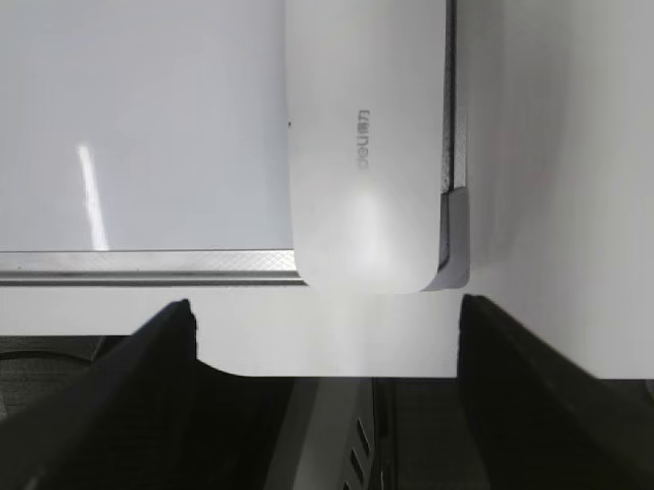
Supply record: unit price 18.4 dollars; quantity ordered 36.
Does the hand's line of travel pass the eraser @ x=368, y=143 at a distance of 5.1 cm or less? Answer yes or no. yes
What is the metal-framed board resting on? A white surface.
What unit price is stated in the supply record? The stated unit price is 18.4 dollars.
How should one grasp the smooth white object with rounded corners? It should be gripped firmly but gently across its two long sides and lifted straight up.
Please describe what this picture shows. A smooth white object with rounded corners and small printed lettering lies over the edge of a metal-framed board on a white surface, with dark gripper fingers visible at the bottom.
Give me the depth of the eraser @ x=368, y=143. 22.0 cm
